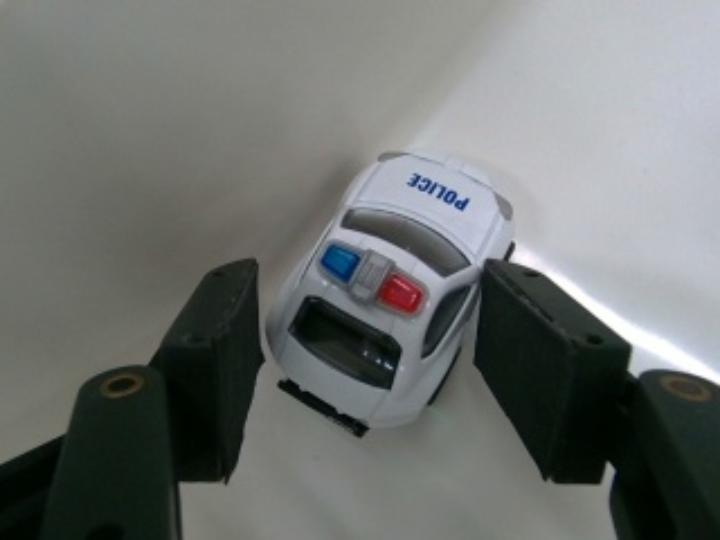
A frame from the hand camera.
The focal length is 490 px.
white toy police car (x, y):
(403, 226)
deeper object, pixel (187, 199) vs pixel (676, 174):
pixel (676, 174)
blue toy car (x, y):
no blue toy car visible
